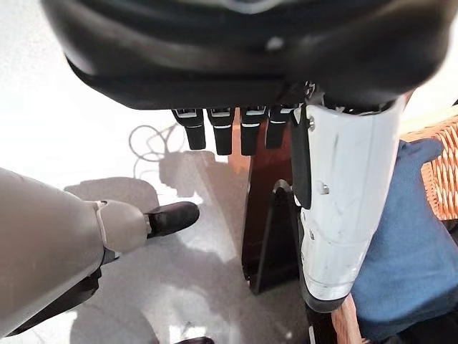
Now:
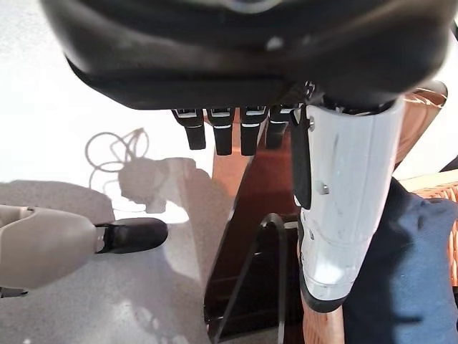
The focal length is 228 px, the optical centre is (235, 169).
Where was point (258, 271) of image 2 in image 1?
[279, 230]
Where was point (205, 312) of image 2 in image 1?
[244, 271]
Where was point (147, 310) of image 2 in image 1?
[196, 277]
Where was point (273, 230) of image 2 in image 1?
[283, 194]
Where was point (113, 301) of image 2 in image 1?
[167, 273]
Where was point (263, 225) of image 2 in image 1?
[274, 191]
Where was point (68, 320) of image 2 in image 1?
[135, 293]
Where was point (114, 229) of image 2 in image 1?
[154, 216]
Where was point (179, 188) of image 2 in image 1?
[200, 172]
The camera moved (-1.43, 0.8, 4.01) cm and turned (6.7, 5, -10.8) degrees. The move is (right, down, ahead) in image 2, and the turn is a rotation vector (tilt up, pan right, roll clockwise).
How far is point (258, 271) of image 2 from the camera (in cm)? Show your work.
Same point in image 1: (279, 230)
Lens distortion: small
Without the rotation = (279, 230) rotated by (-6.7, -5, 10.8) degrees = (245, 264)
Disparity in x = 245 − 258 = -13 px
Pixels from centre = 245 − 235 = 10 px
Depth = (focal length × move right − pixels from centre × move ahead) / disparity = (228 × (-1.43) − 10 × 4.01) / (-13) = (-326.04 − 40.1) / (-13) = -366.14 / (-13) = 28.2 cm
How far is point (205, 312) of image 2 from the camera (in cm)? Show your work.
Same point in image 1: (244, 271)
Lens distortion: small
Without the rotation = (244, 271) rotated by (-6.7, -5, 10.8) degrees = (201, 303)
Disparity in y = 303 − 312 = -9 px, too small to triangulate
Depth ≈ 42.9 cm
